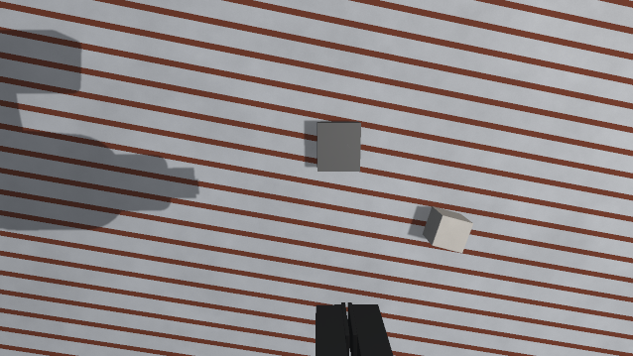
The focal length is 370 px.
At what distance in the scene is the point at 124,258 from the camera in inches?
13.94

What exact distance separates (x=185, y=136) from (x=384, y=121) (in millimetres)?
179

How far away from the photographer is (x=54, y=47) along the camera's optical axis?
12.35 inches

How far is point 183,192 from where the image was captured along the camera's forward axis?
342 mm

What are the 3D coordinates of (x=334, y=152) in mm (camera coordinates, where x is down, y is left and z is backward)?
(-22, -16, -316)

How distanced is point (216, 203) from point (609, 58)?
1.224 feet

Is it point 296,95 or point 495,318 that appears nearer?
point 296,95

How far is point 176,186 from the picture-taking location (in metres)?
0.341

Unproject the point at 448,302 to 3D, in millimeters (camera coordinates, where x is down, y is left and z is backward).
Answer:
(125, -132, -370)

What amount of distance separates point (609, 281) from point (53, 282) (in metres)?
0.546

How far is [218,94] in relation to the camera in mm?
324

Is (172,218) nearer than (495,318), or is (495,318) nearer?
(172,218)

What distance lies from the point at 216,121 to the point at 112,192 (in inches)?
4.66

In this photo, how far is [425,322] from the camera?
1.228ft

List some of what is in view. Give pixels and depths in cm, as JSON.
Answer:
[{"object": "block", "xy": [338, 146], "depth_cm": 31.5}]

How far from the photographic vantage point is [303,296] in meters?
0.366

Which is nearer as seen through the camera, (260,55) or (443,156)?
(260,55)

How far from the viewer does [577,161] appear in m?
0.343
